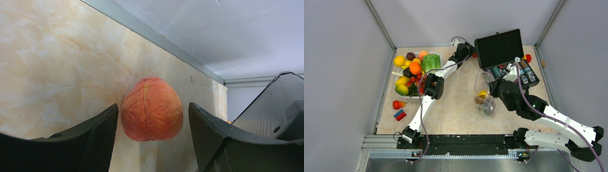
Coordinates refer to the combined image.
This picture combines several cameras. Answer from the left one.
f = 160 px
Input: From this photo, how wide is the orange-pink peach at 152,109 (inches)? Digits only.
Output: 2.2
